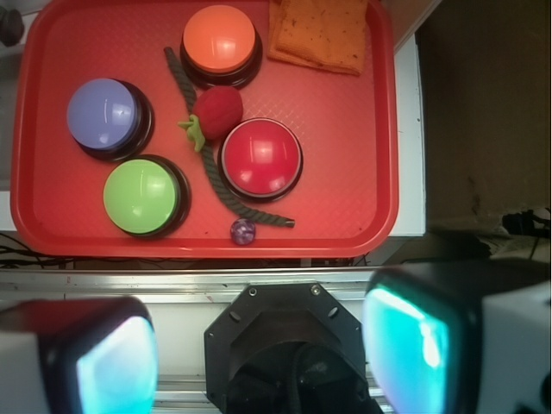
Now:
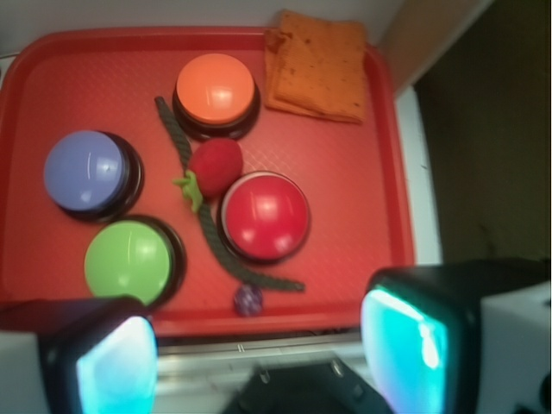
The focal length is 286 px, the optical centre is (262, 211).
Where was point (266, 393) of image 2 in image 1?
[254, 306]
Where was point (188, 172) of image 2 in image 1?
[192, 115]
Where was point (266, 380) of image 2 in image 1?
[253, 294]
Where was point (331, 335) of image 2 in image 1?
[316, 267]
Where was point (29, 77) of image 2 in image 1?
[51, 30]
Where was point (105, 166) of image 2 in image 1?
[120, 111]
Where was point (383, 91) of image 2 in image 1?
[382, 44]
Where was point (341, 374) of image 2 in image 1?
[319, 296]
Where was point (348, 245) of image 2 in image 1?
[337, 189]
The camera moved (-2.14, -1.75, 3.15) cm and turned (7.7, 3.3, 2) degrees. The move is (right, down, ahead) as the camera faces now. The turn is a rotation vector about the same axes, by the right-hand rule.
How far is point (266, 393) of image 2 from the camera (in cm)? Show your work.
Same point in image 1: (254, 306)
Lens distortion: too large to triangulate
Estimated depth ~ 20.9 cm
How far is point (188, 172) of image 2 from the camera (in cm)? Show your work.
Same point in image 1: (192, 115)
Lens distortion: small
Without the rotation = (192, 115) rotated by (-7.7, -3.3, -2) degrees = (174, 158)
Shift in x = 174 - 188 = -14 px
Pixels from centre = 174 - 262 = -88 px
Depth = (focal length * move right - pixels from centre * move ahead) / shift = (286 * (-2.14) - (-88) * 3.15) / (-14) = (-612.04 - (-277.2)) / (-14) = -334.84 / (-14) = 23.9 cm
